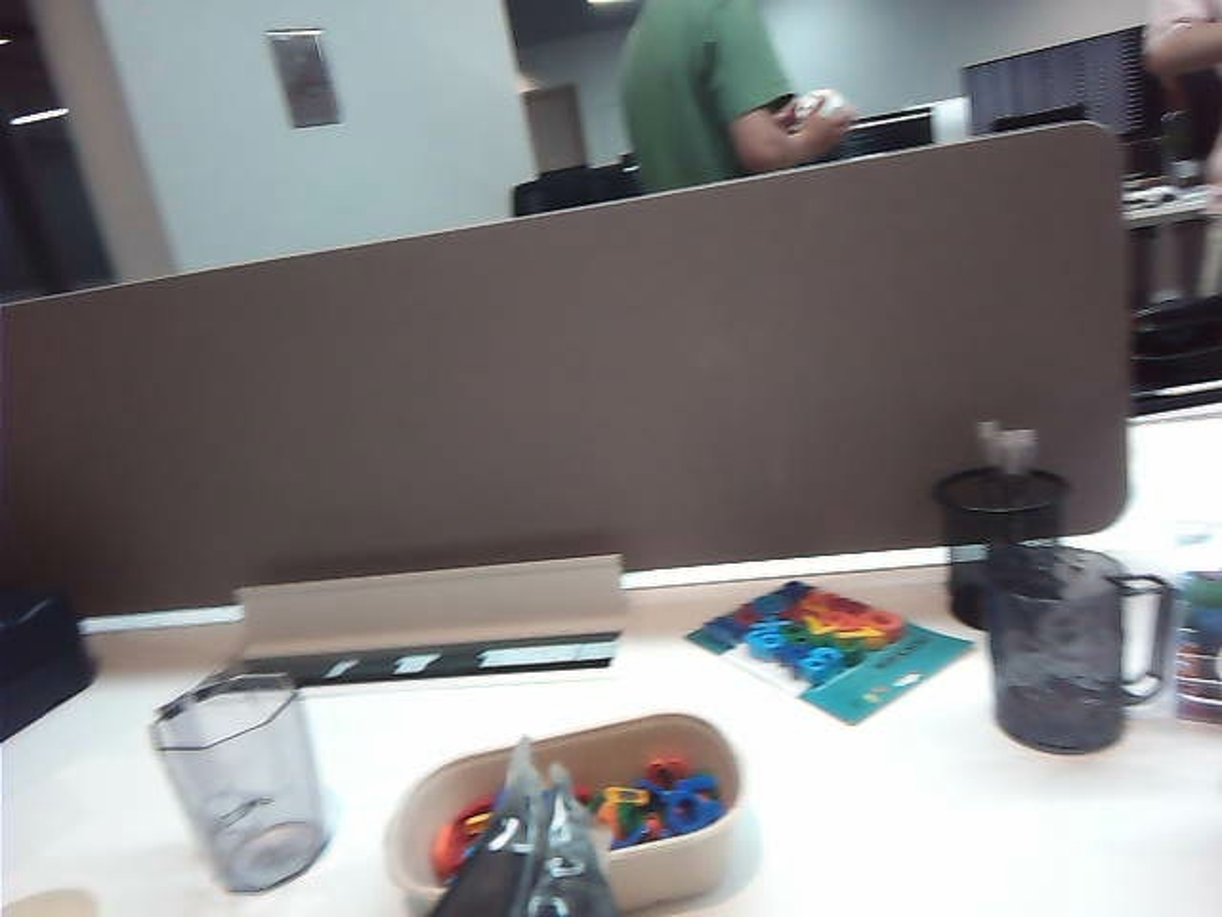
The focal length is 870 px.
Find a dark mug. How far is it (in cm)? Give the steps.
Pixel: (1054, 606)
Edge pixels: (1078, 551), (1078, 751)
Size in pixels = 751 - 551 = 200 px
Real size ≈ 11.4 cm
Depth = focal length · real size / size in pixels = 870 · 11.4 / 200 = 49.6 cm
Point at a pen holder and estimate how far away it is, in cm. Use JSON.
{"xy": [990, 507], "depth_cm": 61.7}
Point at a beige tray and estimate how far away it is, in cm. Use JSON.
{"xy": [676, 868], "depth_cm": 42.3}
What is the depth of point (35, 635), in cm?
74.3
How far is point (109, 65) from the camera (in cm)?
181.0
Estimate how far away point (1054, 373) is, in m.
0.677
